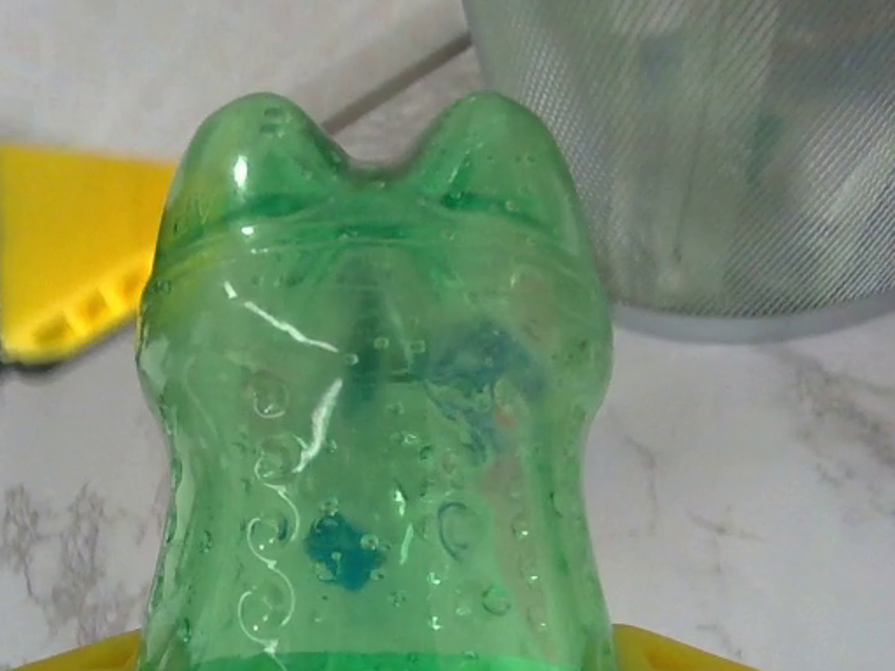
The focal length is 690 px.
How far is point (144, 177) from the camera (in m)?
0.172
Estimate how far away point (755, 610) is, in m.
0.228
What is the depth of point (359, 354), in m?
0.062
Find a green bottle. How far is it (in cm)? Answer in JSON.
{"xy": [373, 344], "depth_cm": 6.2}
